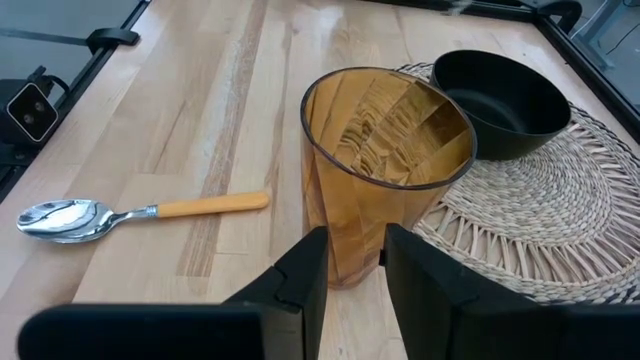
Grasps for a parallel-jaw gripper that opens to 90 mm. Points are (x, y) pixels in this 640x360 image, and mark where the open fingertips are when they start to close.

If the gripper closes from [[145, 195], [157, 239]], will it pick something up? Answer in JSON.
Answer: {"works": true}

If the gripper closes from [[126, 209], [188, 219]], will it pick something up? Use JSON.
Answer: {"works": false, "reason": "slips"}

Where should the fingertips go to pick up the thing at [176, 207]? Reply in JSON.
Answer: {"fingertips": [[160, 230], [161, 199]]}

